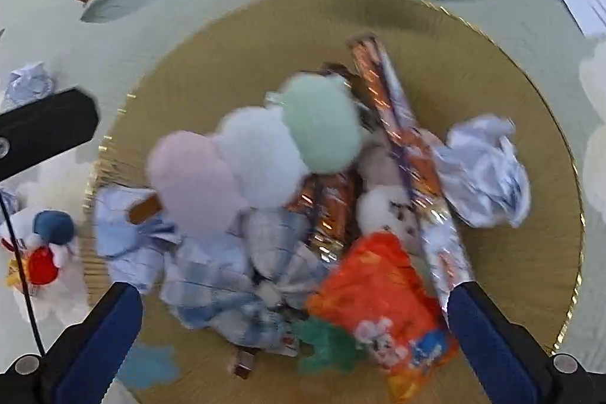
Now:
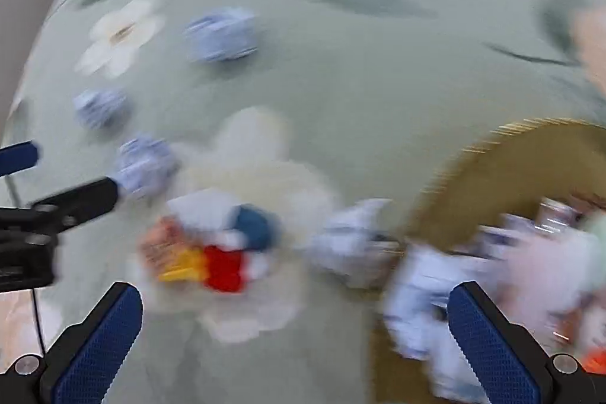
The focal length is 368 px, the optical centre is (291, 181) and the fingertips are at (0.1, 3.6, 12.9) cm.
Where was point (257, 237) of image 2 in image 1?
[53, 231]
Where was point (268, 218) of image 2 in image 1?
[60, 215]
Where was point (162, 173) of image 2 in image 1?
[9, 211]
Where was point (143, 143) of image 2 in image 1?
out of view
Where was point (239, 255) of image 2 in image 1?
[47, 251]
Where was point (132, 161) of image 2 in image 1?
out of view
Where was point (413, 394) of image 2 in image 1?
[157, 330]
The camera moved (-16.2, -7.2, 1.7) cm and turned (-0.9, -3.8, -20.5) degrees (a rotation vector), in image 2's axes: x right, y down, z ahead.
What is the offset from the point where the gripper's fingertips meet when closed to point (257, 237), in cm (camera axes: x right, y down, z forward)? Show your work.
In image 1: (53, 231)
Lens distortion: too large to triangulate
Depth by eye ≈ 26.3 cm
Right of the camera = (x − centre x) × depth ÷ focal length = (257 − 291) × 26.3 ÷ 368 = -2.4 cm
Down from the camera = (y − centre y) × depth ÷ focal length = (237 − 181) × 26.3 ÷ 368 = 4.0 cm
From the fingertips = (right, down, depth) − fingertips = (-2.4, 4.0, 26.3) − (0.1, 3.6, 12.9) = (-2.5, 0.4, 13.4) cm
Is that point where the fingertips would close? no
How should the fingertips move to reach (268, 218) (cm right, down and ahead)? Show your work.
In image 1: (60, 215)
Lens distortion: too large to triangulate
Depth by eye ≈ 27.3 cm
Right of the camera = (x − centre x) × depth ÷ focal length = (268 − 291) × 27.3 ÷ 368 = -1.7 cm
Down from the camera = (y − centre y) × depth ÷ focal length = (218 − 181) × 27.3 ÷ 368 = 2.7 cm
From the fingertips = (right, down, depth) − fingertips = (-1.7, 2.7, 27.3) − (0.1, 3.6, 12.9) = (-1.8, -0.9, 14.4) cm
Is that point where the fingertips would close? no
